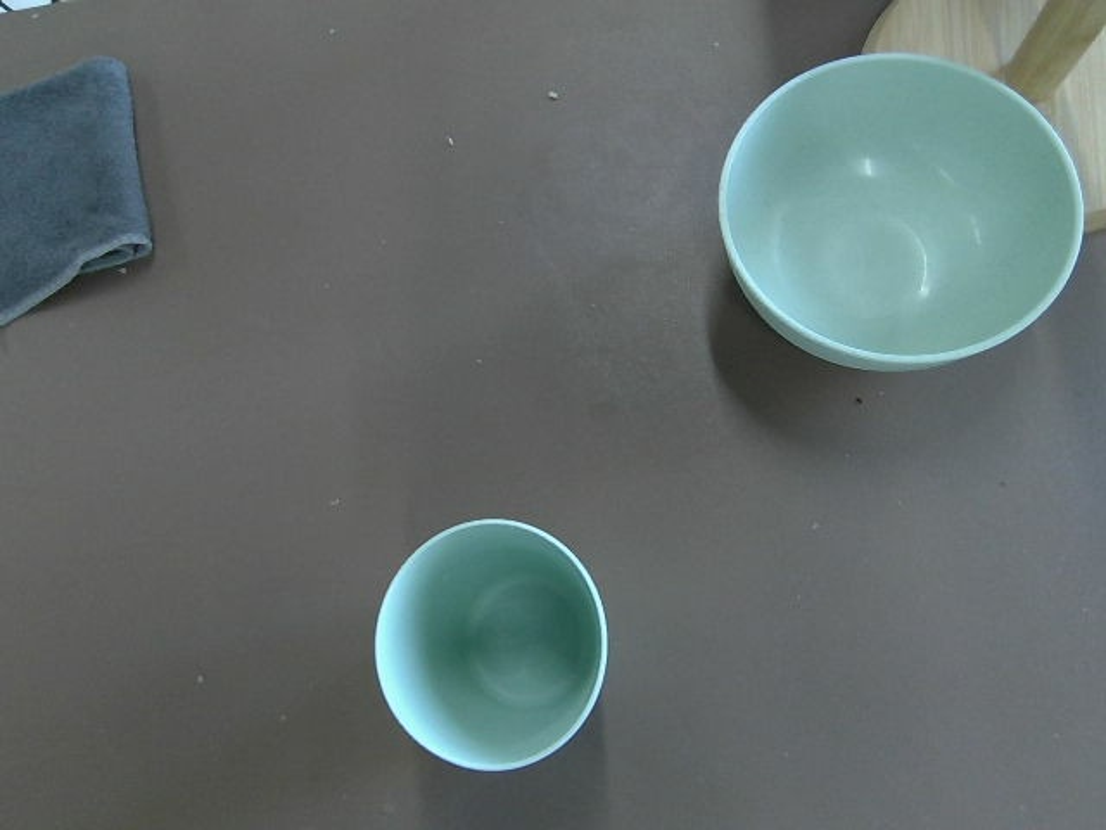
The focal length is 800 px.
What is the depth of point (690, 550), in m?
0.336
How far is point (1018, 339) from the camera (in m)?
0.343
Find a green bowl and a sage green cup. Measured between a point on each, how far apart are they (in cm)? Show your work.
Green bowl: at (901, 203), depth ≈ 35.2 cm
Sage green cup: at (489, 623), depth ≈ 33.8 cm
Gap across the image ≈ 25.5 cm
Depth gap = 35.2 − 33.8 = 1.4 cm
Distance = √(gap across the image² + depth gap²) = √(25.5² + 1.4²) = 25.5 cm
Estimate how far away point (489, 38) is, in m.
0.419
